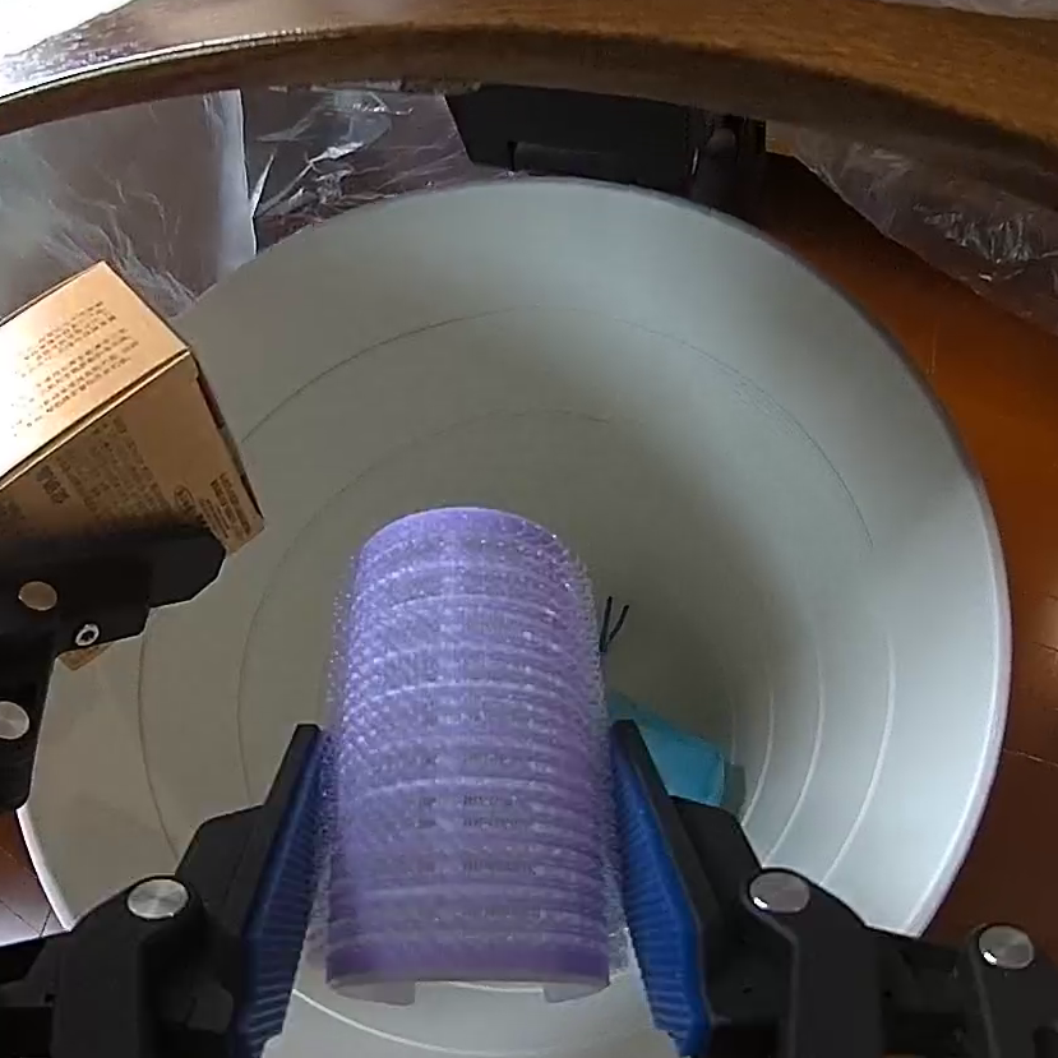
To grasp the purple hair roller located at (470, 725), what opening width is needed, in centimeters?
4.0 cm.
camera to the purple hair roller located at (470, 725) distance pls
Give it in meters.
0.103 m.
